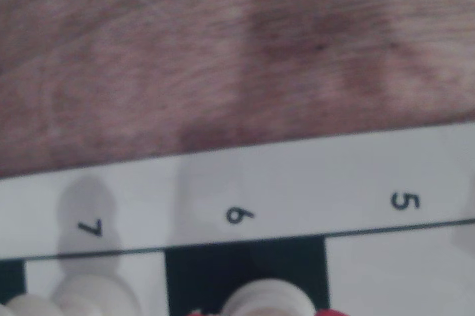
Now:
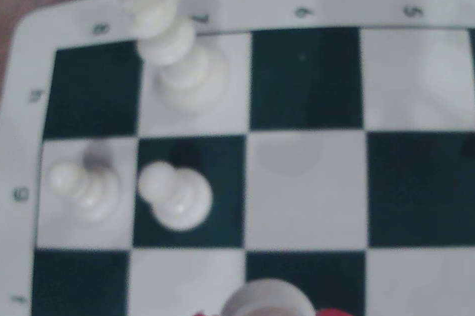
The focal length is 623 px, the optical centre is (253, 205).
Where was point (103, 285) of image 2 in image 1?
out of view
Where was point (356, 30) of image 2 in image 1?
[319, 240]
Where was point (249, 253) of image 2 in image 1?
out of view
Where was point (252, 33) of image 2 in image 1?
[164, 252]
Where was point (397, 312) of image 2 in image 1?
out of view
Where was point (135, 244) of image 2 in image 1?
out of view
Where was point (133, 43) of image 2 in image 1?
[8, 265]
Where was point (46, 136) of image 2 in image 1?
out of view
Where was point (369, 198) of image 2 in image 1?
out of view
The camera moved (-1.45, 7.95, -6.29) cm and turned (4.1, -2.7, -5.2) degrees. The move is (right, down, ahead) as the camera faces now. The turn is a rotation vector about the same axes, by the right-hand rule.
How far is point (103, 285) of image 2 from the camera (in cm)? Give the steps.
In image 1: out of view, so can't triangulate
Depth by eye ≈ 19.8 cm
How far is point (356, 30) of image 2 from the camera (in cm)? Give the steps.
In image 1: (319, 240)
Lens distortion: too large to triangulate
Depth by eye ≈ 20.1 cm
